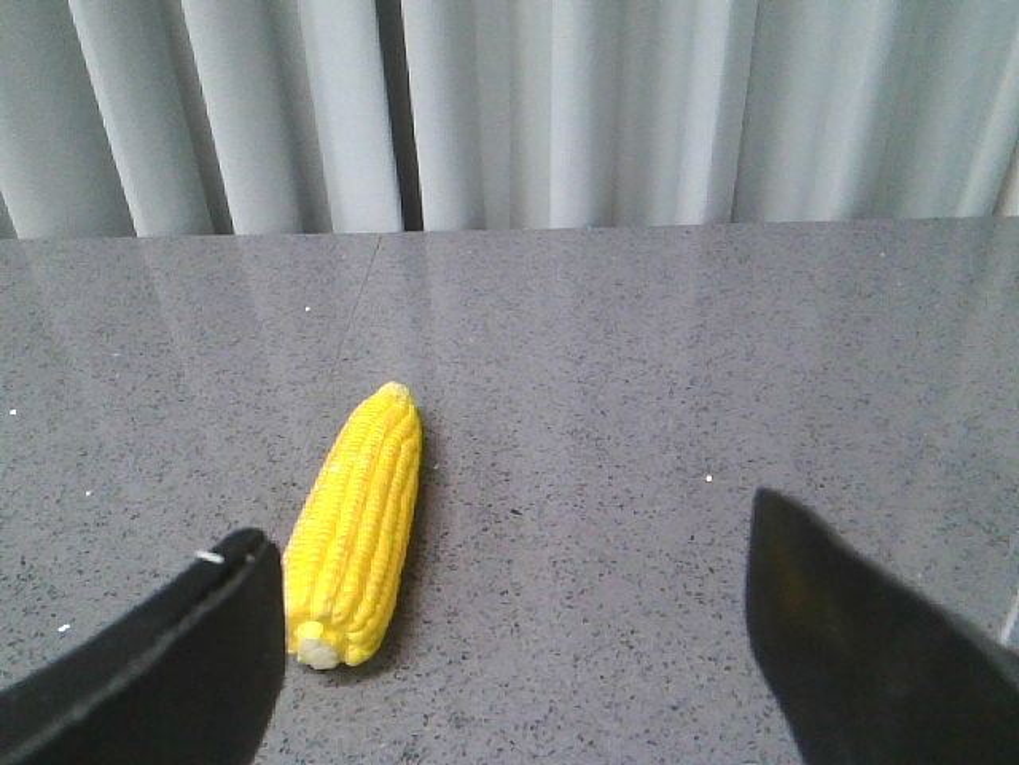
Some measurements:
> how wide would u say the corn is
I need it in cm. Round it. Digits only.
5
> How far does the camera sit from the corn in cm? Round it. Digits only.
32
